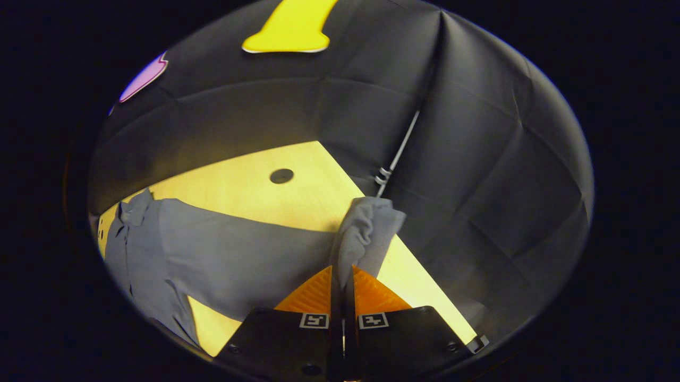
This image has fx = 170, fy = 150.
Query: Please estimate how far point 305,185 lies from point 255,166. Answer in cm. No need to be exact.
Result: 16 cm
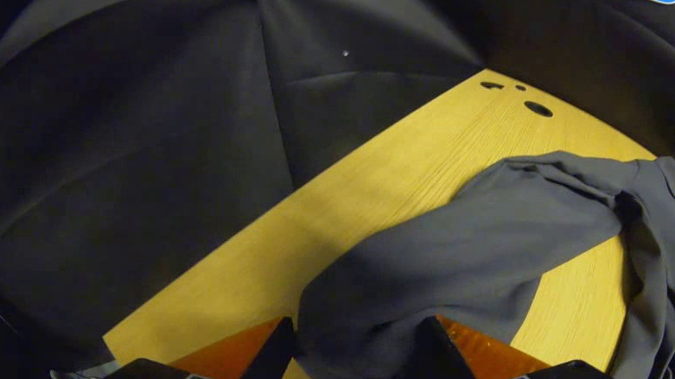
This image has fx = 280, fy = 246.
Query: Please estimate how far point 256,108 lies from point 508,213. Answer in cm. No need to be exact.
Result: 50 cm
